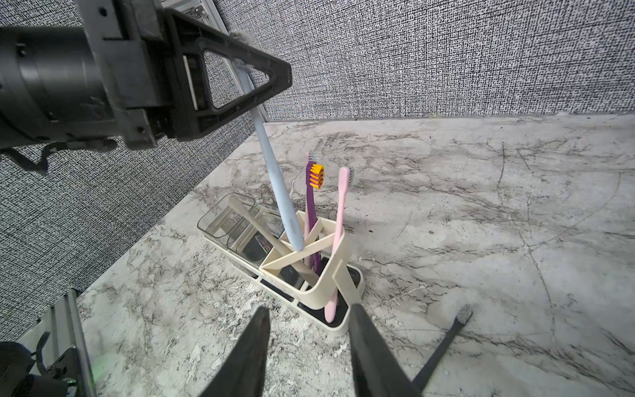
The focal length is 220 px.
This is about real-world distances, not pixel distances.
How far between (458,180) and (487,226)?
96mm

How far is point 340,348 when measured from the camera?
27.0 centimetres

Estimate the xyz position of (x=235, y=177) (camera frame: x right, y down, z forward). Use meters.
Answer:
(-0.228, -0.045, 0.688)

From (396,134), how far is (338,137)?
6.27 inches

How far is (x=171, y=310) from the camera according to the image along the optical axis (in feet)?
1.34

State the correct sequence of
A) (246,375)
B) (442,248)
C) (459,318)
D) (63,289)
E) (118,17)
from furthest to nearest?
(63,289) > (442,248) > (459,318) > (118,17) > (246,375)

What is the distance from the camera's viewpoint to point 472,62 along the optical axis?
1.345ft

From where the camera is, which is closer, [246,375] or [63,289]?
[246,375]

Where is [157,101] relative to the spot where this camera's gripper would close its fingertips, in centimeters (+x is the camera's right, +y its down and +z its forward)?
(-7.7, -9.3, 1.6)

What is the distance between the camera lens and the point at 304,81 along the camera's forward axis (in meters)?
0.68

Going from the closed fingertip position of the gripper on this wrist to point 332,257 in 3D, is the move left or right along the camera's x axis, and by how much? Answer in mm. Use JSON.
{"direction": "right", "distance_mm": 22}

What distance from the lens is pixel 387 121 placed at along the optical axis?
23.52 inches

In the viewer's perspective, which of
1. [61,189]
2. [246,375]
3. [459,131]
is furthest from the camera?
[61,189]

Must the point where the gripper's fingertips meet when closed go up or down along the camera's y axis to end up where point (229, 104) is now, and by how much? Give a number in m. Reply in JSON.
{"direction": "up", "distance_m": 0.105}

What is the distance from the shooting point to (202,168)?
2.487 ft

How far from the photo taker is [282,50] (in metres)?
0.65

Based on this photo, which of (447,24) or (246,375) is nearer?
(246,375)

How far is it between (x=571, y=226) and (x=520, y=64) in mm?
264

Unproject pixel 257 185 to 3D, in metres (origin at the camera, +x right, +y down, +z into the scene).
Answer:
(-0.141, -0.020, 0.606)

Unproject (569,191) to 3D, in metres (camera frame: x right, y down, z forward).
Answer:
(0.352, -0.002, 0.299)

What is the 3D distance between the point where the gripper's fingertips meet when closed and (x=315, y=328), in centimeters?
23.3

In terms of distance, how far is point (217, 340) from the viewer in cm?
33.5

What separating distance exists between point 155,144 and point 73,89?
0.150 ft

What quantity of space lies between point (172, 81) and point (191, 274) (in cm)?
43.2

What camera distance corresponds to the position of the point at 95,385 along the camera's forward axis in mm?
359

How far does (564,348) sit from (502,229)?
0.13 m

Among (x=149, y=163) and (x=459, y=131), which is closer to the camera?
(x=459, y=131)
